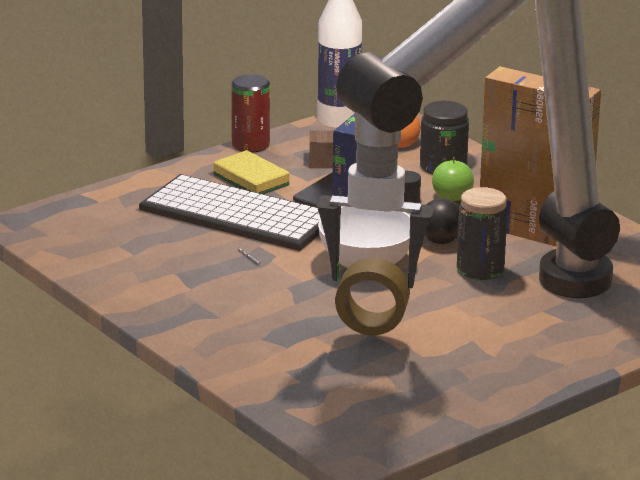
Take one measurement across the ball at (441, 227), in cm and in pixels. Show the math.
Physical size ≈ 7.1 cm
Edge pixels: (441, 243), (442, 198)
Apparent size = √((442 - 441)² + (243 - 198)²) = 45 px
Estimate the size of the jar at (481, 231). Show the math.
Physical size ≈ 14.2 cm
Edge pixels: (479, 279), (484, 187)
Apparent size = √((484 - 479)² + (279 - 187)²) = 92 px
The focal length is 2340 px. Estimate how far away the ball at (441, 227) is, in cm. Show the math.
Distance = focal length × physical size / apparent size = 2340 × 7.1 / 45 = 369.2 cm
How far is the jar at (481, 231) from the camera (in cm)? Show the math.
Distance = focal length × physical size / apparent size = 2340 × 14.2 / 92 = 361.2 cm
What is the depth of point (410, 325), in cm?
349.5
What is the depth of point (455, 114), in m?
3.922
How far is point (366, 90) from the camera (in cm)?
324.2
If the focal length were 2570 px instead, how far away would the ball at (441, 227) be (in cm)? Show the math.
Distance = focal length × physical size / apparent size = 2570 × 7.1 / 45 = 405.5 cm
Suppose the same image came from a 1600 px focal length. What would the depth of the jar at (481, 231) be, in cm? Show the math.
Distance = focal length × physical size / apparent size = 1600 × 14.2 / 92 = 247.0 cm
